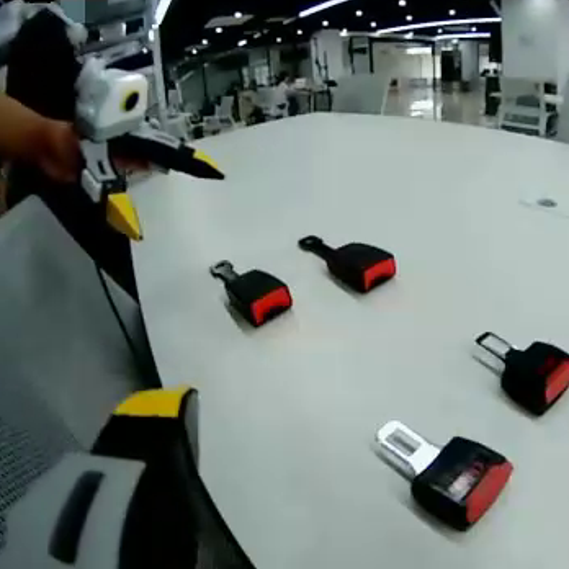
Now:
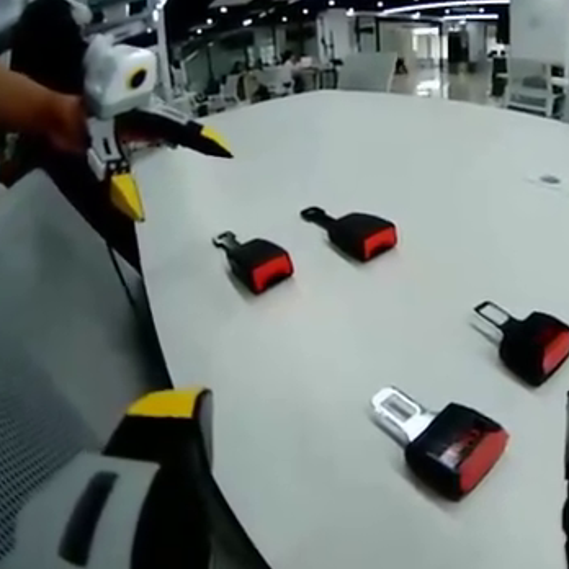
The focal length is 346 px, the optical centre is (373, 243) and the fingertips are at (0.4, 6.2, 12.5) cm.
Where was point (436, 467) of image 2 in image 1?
[443, 499]
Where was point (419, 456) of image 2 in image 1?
[425, 489]
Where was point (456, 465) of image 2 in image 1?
[462, 497]
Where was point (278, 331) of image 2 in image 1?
[279, 364]
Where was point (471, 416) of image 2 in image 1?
[475, 449]
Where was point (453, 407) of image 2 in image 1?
[458, 441]
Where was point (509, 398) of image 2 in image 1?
[512, 429]
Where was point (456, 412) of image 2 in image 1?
[461, 446]
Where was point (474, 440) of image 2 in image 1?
[479, 473]
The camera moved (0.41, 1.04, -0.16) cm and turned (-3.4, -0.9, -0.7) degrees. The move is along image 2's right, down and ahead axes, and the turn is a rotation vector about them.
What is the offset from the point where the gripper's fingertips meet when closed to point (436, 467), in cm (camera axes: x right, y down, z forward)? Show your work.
In image 1: (443, 499)
Lens distortion: too large to triangulate
Depth by eye ≈ 15.5 cm
Right of the camera ≈ 3.4 cm
Down from the camera ≈ 12.0 cm
Offset = (right, down, depth) - fingertips = (3.4, 12.0, 15.5) - (0.4, 6.2, 12.5) = (3.0, 5.8, 3.0) cm
Between the fingers? no
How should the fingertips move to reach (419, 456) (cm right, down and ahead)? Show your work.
In image 1: (425, 489)
Lens distortion: too large to triangulate
Depth by eye ≈ 16.3 cm
Right of the camera ≈ 2.5 cm
Down from the camera ≈ 11.8 cm
Offset = (right, down, depth) - fingertips = (2.5, 11.8, 16.3) - (0.4, 6.2, 12.5) = (2.1, 5.6, 3.8) cm
Between the fingers? no
